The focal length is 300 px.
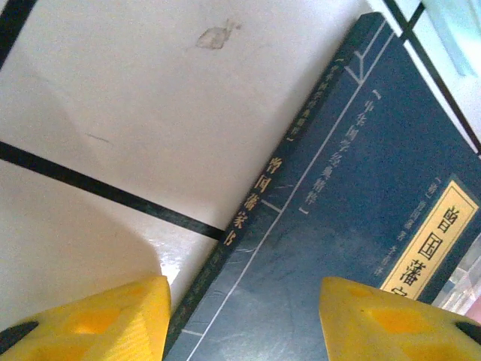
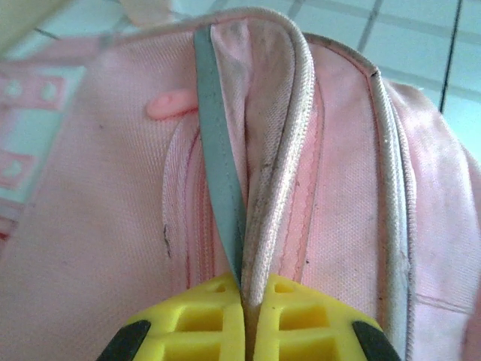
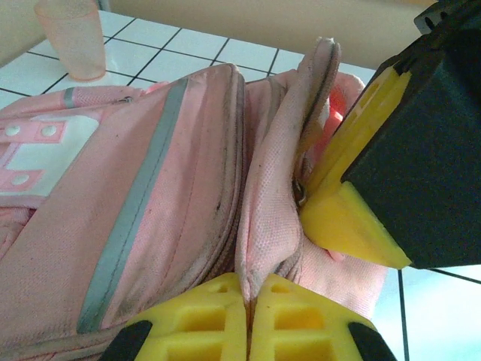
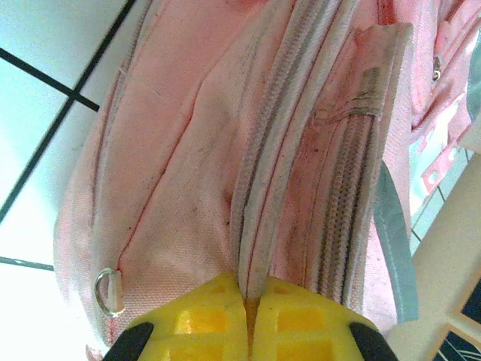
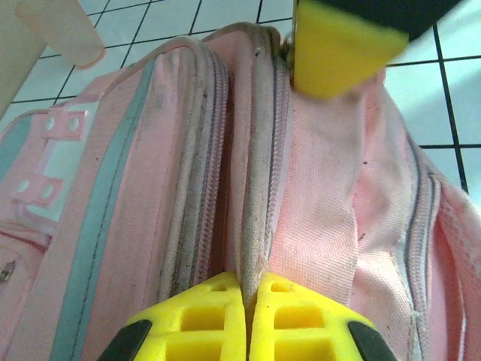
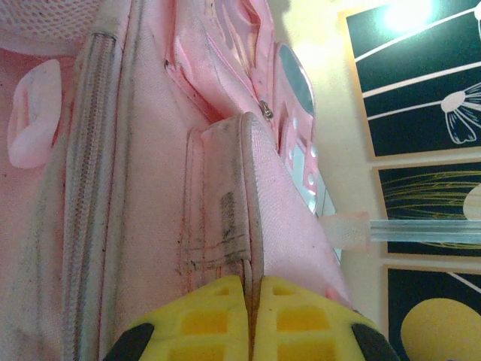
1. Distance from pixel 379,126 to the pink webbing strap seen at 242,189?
approximately 22 inches
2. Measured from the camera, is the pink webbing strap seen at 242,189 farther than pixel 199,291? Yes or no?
yes
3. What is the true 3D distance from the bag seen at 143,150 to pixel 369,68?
approximately 19 inches
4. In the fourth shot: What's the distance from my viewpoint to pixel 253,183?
approximately 3 inches
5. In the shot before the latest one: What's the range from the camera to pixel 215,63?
approximately 4 inches
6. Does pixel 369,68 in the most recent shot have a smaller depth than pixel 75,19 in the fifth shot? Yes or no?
no
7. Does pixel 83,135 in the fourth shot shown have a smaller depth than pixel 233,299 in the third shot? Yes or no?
no
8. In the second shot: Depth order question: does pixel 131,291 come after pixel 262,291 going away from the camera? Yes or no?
yes
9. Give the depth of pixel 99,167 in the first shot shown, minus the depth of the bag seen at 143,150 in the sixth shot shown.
-1 inch
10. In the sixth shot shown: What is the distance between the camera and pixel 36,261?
approximately 4 inches
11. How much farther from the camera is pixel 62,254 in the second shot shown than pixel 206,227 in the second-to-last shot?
2 inches
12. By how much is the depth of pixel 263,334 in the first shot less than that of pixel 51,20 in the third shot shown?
11 inches
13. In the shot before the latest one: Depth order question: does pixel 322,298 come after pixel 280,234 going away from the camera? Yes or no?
no
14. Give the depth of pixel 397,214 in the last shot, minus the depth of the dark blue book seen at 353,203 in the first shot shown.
26 inches
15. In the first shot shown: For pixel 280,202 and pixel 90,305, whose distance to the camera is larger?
pixel 280,202
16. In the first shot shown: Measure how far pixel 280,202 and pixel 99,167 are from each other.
approximately 2 inches
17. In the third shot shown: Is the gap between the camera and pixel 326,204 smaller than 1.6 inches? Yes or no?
no
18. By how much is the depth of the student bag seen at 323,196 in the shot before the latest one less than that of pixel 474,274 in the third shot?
8 inches
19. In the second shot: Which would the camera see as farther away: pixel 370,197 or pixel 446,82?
pixel 446,82
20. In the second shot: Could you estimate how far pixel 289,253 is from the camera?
approximately 4 inches
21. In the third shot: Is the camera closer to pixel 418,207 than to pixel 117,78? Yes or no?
yes
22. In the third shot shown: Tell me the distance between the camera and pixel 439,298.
approximately 11 inches
